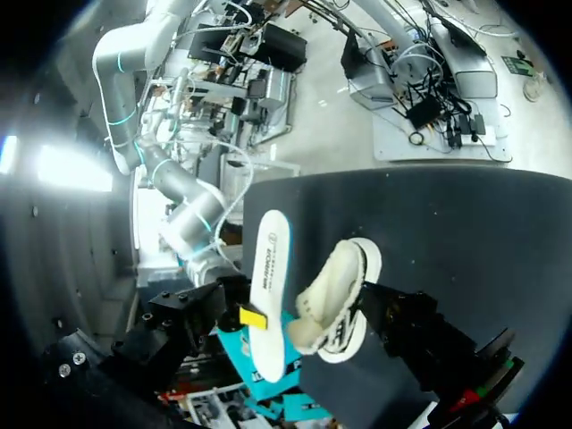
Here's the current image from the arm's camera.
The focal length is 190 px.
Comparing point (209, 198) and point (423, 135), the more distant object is point (423, 135).
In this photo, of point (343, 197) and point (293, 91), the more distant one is point (293, 91).
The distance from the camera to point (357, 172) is 314 millimeters.
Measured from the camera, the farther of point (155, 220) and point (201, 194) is point (155, 220).
